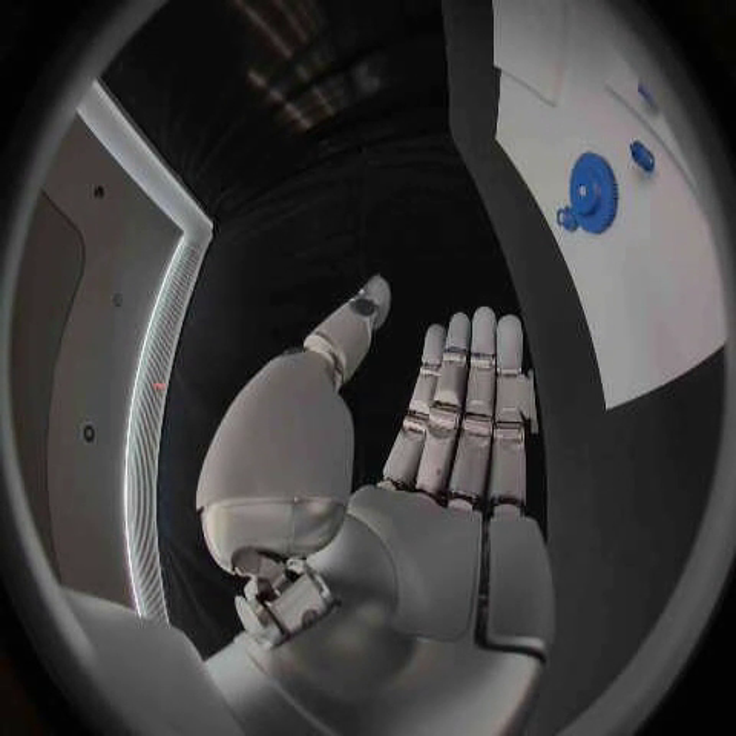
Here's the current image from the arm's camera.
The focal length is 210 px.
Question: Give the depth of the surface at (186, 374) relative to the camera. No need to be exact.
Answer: 104 cm

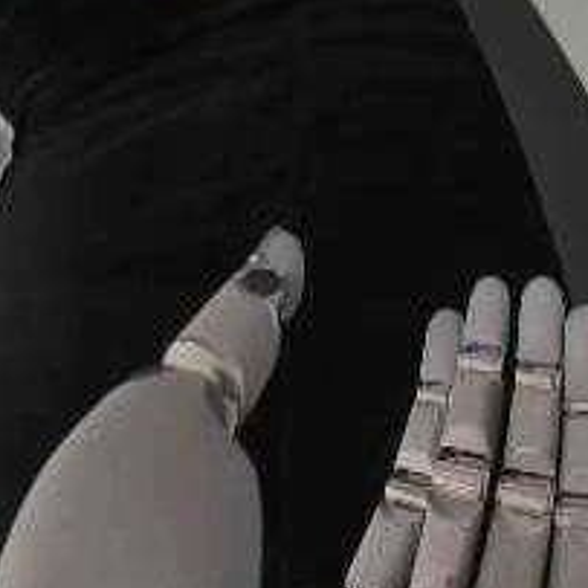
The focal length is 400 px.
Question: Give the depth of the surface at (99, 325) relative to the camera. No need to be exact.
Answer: 95 cm

